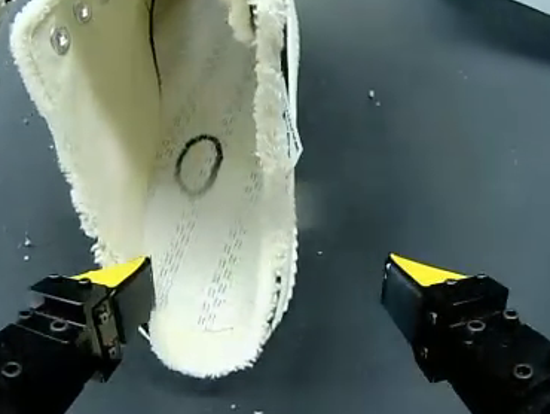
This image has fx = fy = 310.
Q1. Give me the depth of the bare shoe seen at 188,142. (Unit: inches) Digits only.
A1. 5.9

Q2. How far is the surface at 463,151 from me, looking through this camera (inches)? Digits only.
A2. 6.7

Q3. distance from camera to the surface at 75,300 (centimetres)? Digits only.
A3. 6.8

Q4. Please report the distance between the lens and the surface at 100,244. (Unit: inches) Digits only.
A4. 4.0

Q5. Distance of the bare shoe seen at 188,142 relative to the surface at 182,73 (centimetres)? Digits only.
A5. 4.2

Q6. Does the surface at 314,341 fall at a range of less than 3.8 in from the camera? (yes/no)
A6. no

